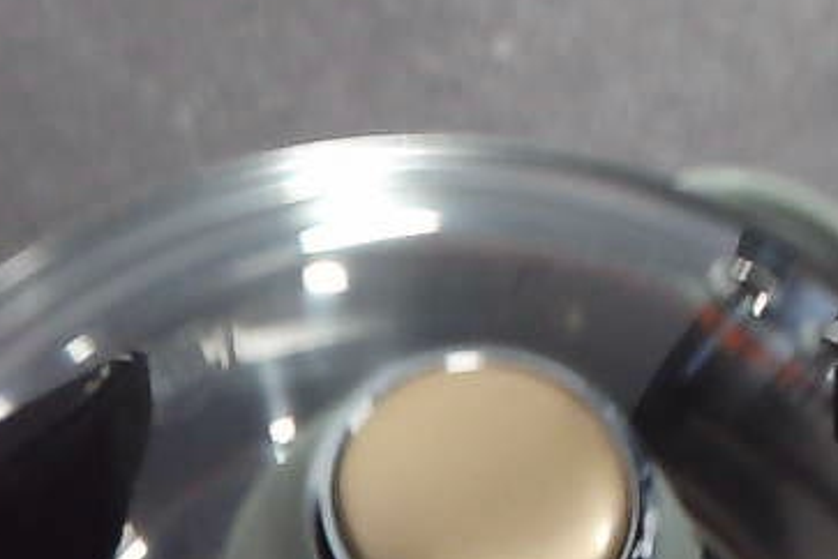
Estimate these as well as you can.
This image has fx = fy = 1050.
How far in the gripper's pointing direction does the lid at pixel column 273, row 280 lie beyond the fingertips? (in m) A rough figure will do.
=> 0.11 m
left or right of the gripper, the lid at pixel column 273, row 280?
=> Left
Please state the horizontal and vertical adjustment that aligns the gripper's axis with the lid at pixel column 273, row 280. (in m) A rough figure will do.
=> 0.05 m to the left and 0.04 m down
